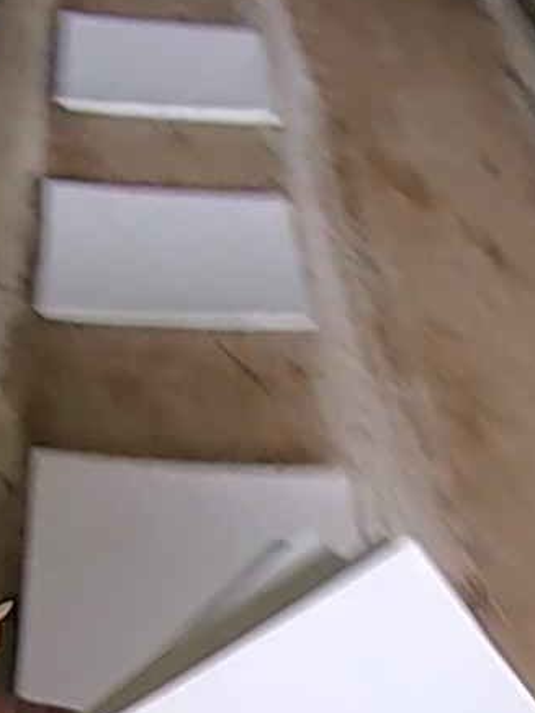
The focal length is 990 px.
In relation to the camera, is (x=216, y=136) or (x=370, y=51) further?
(x=370, y=51)

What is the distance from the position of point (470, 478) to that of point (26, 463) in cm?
39.7

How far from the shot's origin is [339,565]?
0.55m

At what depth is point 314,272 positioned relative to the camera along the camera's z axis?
1037mm

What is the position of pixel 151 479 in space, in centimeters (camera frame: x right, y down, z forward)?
(-9.7, 10.1, 82.7)

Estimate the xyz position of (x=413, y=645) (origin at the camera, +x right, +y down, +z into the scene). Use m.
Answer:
(0.075, 0.149, 0.536)

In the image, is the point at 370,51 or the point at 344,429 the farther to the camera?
the point at 370,51

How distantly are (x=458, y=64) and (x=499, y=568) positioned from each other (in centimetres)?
76.5

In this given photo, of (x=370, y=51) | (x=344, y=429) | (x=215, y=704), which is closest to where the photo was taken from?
(x=215, y=704)

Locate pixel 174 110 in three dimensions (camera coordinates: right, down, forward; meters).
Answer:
(-0.113, -0.299, 1.178)

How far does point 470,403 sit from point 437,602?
0.46m

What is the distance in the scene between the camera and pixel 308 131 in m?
1.20

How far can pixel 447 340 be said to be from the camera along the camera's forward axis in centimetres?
103.0

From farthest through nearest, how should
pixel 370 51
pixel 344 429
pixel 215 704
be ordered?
pixel 370 51, pixel 344 429, pixel 215 704

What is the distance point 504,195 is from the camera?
1.20m

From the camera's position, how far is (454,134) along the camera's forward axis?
125.4 cm

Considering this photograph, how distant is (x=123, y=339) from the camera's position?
937 millimetres

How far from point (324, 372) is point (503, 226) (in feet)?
1.13

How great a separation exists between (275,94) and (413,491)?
57.3cm

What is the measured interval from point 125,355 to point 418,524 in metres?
0.30

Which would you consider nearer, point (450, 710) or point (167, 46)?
point (450, 710)

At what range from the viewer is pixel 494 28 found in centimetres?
144.2

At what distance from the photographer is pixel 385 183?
3.834ft
